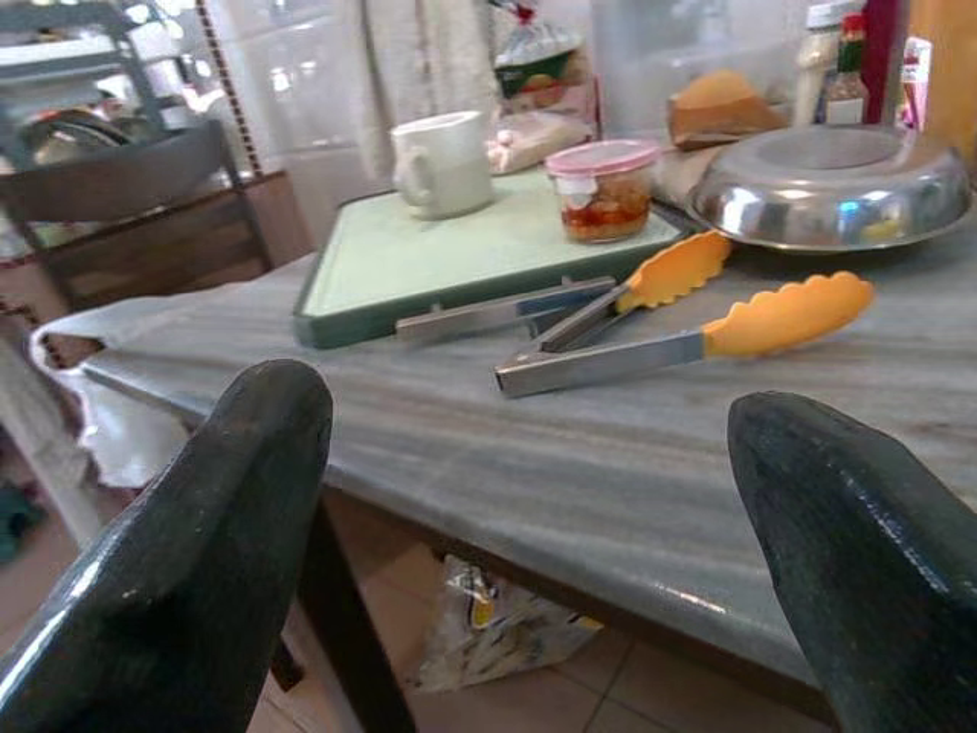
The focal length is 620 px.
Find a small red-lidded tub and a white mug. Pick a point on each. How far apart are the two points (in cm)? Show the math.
Small red-lidded tub: pixel (605, 188), depth ≈ 42.0 cm
White mug: pixel (444, 159), depth ≈ 55.4 cm
Offset across the image ≈ 13.5 cm
Depth offset = 55.4 − 42.0 = 13.4 cm
Straight-line distance = √(offset across the image² + depth offset²) = √(13.5² + 13.4²) = 19.0 cm
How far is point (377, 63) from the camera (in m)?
1.02
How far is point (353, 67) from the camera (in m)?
1.02
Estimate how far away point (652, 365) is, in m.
0.30
